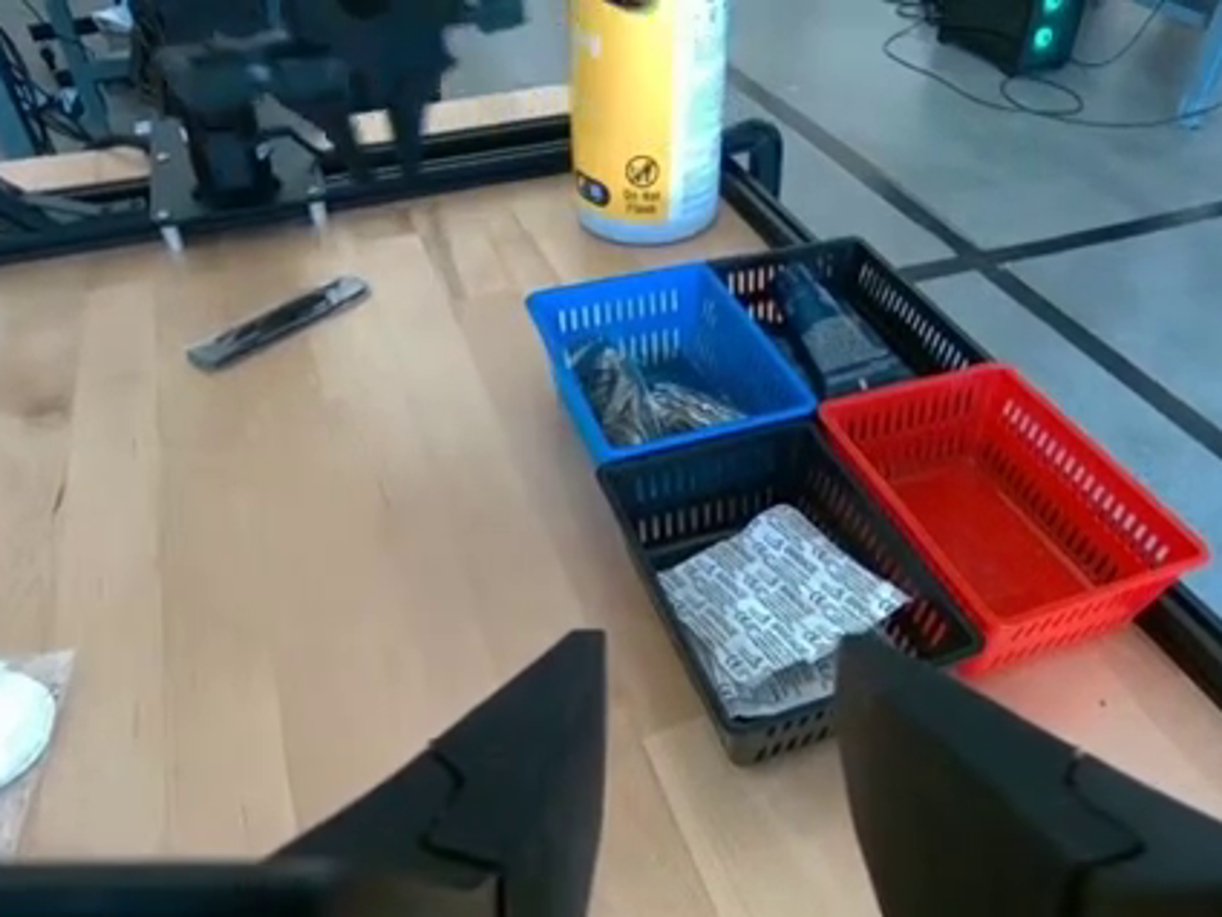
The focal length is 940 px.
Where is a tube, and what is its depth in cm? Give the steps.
Pixel: (275, 324)
Endpoints: (193, 365), (364, 281)
Span in the image = √((364 - 193)² + (365 - 281)²) = 191 px
Real span ≈ 12.7 cm
Distance = focal length × real span / span in the image = 940 × 12.7 / 191 = 62.5 cm
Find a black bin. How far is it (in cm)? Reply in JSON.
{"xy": [701, 485], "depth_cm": 46.0}
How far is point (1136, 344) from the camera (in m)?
2.04
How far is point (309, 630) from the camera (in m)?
0.43
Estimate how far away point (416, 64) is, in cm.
46.0
